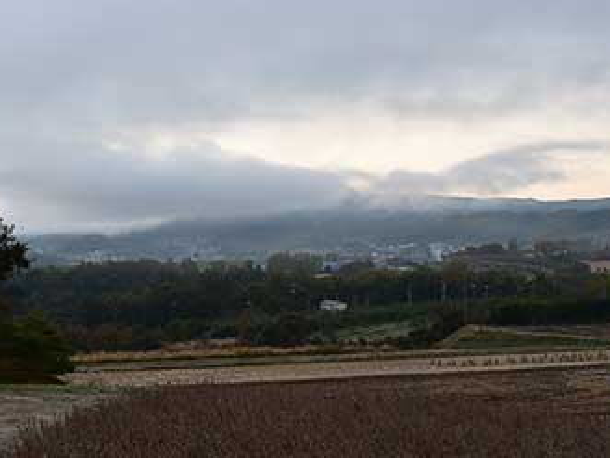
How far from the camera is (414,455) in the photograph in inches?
422

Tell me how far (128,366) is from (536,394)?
1822 cm

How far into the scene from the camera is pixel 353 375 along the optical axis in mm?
33763

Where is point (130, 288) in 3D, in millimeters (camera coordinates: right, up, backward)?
(-15110, -5129, -78177)

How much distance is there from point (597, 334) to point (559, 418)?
36444 millimetres

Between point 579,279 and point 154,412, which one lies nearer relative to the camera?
point 154,412

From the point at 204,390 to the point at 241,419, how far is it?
5.14m

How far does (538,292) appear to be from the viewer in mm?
72964

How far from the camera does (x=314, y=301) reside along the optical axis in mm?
78801

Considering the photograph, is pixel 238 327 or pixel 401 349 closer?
pixel 401 349

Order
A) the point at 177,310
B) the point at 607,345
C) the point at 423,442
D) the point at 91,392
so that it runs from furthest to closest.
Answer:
the point at 177,310 > the point at 607,345 > the point at 91,392 > the point at 423,442

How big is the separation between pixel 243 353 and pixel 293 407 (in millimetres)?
29038

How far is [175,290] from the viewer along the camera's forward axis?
2768 inches

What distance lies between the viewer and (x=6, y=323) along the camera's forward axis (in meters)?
28.3

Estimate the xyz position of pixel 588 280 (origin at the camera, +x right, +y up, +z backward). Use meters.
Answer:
(23.38, -4.48, -79.04)

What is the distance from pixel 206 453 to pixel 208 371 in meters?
25.0

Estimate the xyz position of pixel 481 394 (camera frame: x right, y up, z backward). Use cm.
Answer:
(498, -473, -2648)

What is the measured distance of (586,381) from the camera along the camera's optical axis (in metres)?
31.3

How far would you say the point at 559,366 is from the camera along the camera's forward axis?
119ft

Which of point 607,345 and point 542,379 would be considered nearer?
point 542,379

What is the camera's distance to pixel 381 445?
11.1 meters

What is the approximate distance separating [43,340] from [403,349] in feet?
87.0

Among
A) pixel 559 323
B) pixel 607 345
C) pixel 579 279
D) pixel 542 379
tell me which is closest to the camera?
pixel 542 379
